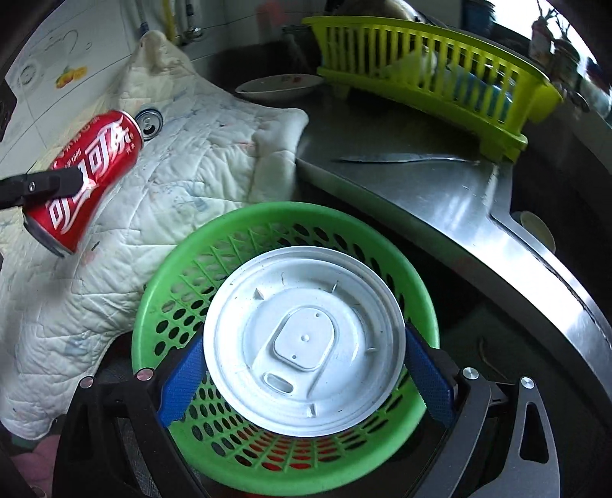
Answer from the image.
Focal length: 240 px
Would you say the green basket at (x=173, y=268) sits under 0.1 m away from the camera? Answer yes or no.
no
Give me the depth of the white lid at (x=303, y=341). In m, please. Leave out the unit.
0.106
